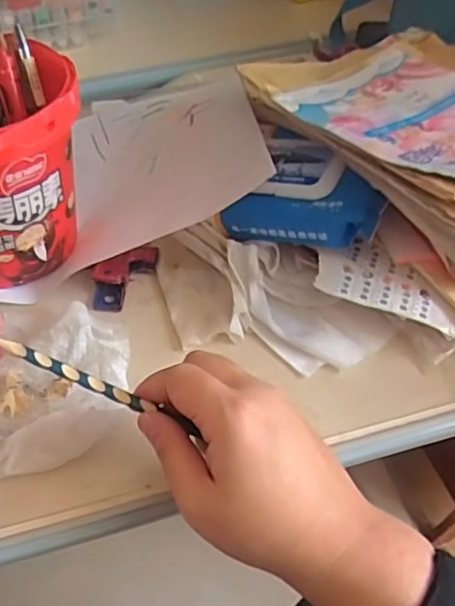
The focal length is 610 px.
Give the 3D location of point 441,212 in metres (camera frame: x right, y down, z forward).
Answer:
(0.114, -0.047, 0.349)

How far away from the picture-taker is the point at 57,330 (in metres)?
0.392

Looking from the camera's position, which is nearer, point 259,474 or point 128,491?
point 259,474

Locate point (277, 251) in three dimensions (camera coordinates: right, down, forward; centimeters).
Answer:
(3.4, -3.5, 44.0)

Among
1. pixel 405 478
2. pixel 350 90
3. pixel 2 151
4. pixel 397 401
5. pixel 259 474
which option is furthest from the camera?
pixel 405 478

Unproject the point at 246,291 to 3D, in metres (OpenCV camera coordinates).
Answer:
(0.012, -0.007, 0.422)

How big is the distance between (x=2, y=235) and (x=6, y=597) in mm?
555

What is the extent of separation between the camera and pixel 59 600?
29.56 inches

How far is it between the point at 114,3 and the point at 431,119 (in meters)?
0.389

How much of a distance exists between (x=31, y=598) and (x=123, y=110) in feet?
1.996

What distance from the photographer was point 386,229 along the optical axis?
43.8cm

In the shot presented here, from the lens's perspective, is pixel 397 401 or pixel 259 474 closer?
pixel 259 474

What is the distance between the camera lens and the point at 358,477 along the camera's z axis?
89.3 cm

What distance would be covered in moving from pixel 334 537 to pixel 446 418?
0.545 ft

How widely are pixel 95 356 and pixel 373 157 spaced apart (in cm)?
21.0

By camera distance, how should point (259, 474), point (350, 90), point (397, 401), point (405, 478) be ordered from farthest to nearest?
point (405, 478)
point (350, 90)
point (397, 401)
point (259, 474)

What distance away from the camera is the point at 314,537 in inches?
10.21

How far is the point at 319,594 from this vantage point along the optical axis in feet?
0.871

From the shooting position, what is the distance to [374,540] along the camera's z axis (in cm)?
26.5

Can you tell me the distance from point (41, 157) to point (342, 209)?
7.51 inches

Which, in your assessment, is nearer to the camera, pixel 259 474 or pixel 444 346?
pixel 259 474

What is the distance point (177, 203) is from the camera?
440 mm

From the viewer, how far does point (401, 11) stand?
60.2 centimetres
